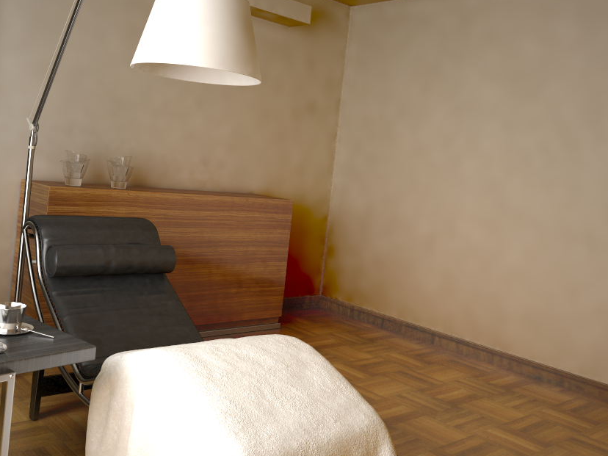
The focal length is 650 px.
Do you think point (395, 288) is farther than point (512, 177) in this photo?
Yes

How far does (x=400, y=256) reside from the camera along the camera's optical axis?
4783 millimetres

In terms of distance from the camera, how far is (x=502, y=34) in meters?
4.16

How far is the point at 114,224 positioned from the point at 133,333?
0.59 m

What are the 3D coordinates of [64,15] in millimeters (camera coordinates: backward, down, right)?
(-3688, -1227, -1383)

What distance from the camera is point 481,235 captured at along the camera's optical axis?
169 inches

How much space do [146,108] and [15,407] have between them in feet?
6.64

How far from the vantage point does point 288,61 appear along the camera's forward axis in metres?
4.83

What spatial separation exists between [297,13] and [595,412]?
124 inches

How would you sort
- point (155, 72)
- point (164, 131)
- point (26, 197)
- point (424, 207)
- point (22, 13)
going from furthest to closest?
point (424, 207), point (164, 131), point (22, 13), point (26, 197), point (155, 72)

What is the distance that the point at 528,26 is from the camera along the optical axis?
4.03 metres

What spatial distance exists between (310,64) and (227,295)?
6.39ft

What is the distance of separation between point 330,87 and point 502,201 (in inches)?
68.5

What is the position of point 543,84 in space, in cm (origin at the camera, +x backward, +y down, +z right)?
(-396, -89, 148)

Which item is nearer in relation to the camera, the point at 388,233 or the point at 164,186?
the point at 164,186

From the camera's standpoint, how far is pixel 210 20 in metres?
2.04

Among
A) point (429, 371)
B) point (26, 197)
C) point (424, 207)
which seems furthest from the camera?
point (424, 207)

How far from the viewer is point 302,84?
16.2ft

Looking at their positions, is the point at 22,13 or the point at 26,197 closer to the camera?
the point at 26,197

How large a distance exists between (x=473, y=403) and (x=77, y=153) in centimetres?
249

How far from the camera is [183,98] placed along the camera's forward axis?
14.0 ft

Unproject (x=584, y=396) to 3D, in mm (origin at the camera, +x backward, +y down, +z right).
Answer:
(-3734, 957, 1597)

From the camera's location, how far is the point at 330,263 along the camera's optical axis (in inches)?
210
